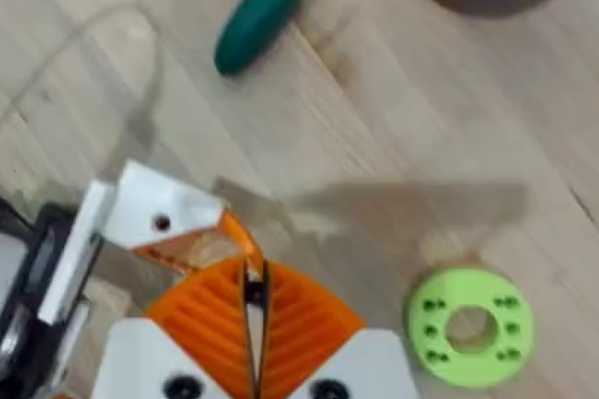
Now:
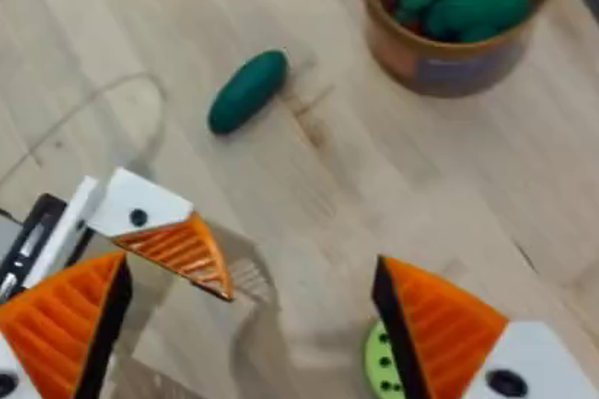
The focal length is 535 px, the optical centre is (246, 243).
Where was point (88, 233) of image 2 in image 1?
[101, 243]
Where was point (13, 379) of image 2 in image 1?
on the gripper
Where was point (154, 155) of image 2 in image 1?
[155, 105]
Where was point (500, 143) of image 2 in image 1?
[560, 72]
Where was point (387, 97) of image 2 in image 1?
[426, 19]
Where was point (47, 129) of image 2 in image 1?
[27, 77]
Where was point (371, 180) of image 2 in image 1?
[407, 122]
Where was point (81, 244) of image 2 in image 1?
[94, 257]
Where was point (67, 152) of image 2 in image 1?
[56, 104]
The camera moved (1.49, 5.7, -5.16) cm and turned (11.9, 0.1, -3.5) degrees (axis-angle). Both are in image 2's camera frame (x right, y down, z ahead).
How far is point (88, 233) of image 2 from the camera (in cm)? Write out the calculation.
In image 1: (101, 243)
Lens distortion: small
With the camera's turn undone = (101, 243) rotated by (-11.9, -0.1, 3.5) degrees = (94, 347)
Parallax in y = 347 - 233 = 114 px
Pixels from centre = 347 - 243 = 104 px
Depth = (focal length × move down - pixels from centre × move ahead) / parallax = (535 × 5.7 - 104 × (-5.16)) / 114 = (3049.5 - (-536.64)) / 114 = 3586.14 / 114 = 31.5 cm
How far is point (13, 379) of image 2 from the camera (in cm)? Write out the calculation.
In image 1: it moves with the camera, so can't triangulate
Depth by eye ≈ 12.1 cm
